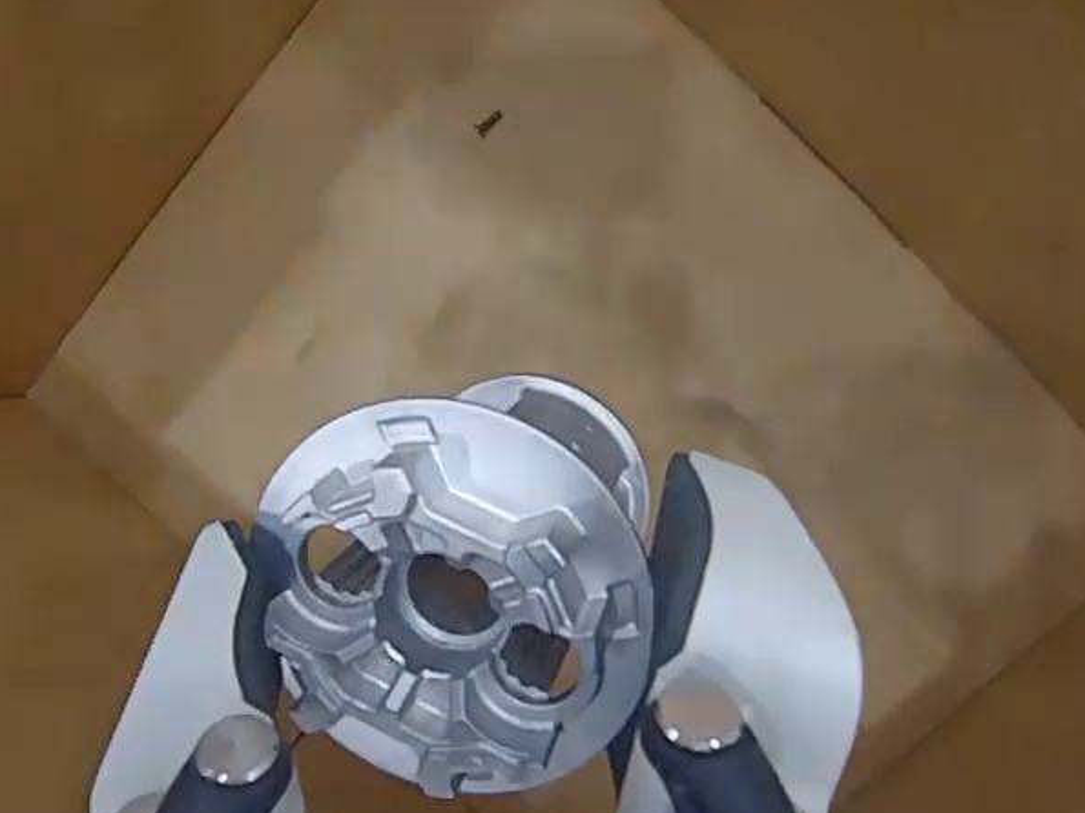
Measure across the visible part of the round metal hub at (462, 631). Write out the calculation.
True size ≈ 5.3 cm
Edges: (446, 400), (473, 791)
Size in pixels = √((473 − 446)² + (791 − 400)²) = 392 px
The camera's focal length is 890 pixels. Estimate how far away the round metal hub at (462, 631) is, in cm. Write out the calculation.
Distance = focal length × true size ÷ size in pixels = 890 × 5.3 ÷ 392 = 12.0 cm
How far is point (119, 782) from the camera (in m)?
0.09
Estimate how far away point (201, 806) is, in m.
0.09
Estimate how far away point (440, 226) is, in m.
0.27
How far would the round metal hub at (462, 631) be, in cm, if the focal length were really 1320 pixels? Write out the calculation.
Distance = focal length × true size ÷ size in pixels = 1320 × 5.3 ÷ 392 = 17.8 cm
